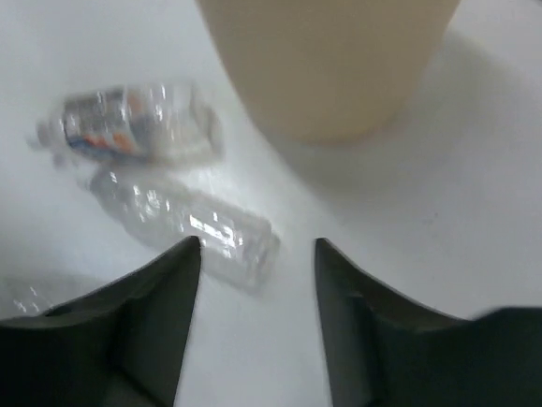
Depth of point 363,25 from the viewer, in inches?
8.7 inches or so.
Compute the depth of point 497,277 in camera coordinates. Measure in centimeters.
Somewhere near 34.1 centimeters.
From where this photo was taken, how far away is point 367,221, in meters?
That's 0.369 meters.
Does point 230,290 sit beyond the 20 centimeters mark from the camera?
yes
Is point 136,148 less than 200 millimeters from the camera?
no
